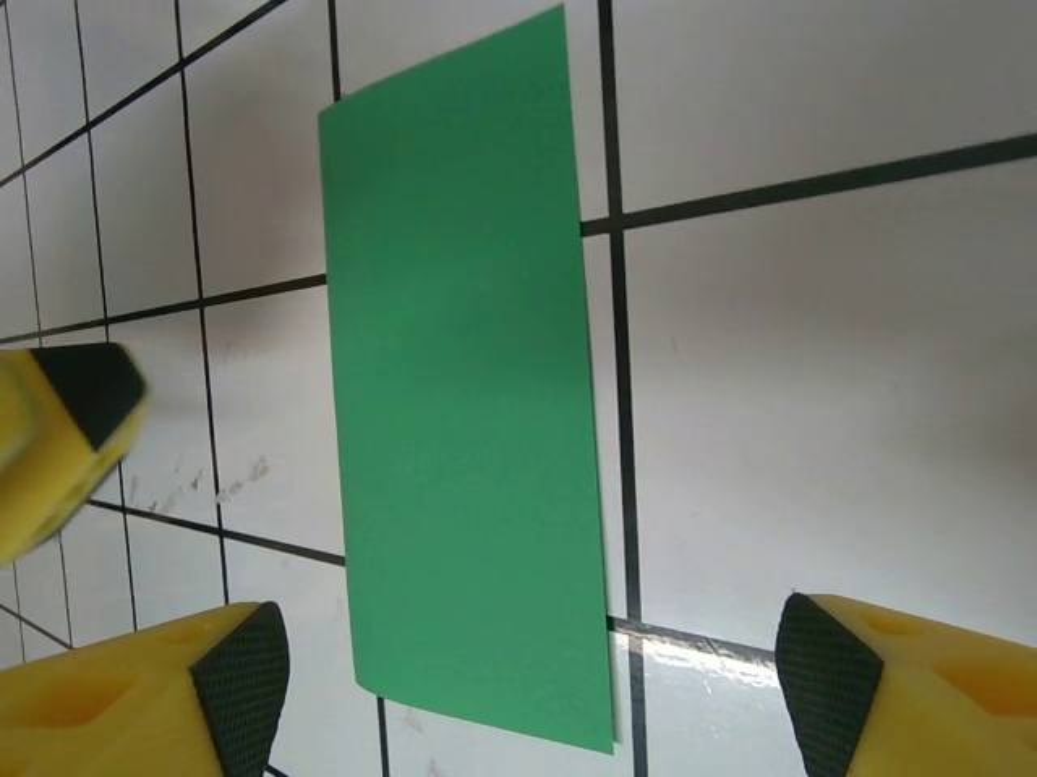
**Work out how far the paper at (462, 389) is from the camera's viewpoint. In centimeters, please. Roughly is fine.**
Somewhere near 19 centimeters.

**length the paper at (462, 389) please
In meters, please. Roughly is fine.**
Roughly 0.20 meters.

